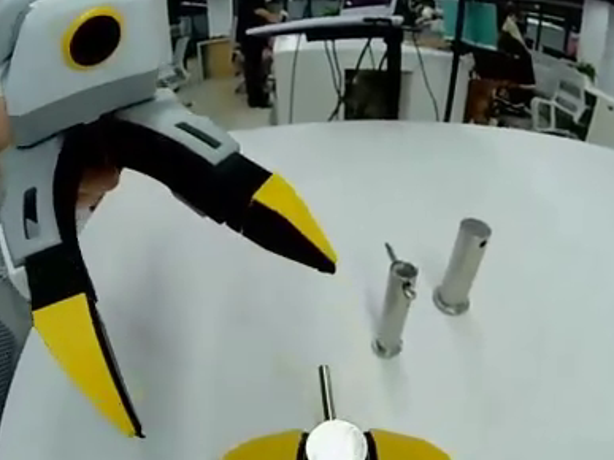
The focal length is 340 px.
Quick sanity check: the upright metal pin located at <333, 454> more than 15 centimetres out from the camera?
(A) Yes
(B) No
B
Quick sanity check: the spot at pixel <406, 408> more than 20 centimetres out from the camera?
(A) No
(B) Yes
A
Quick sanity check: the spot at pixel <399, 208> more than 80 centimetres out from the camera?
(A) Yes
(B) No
B
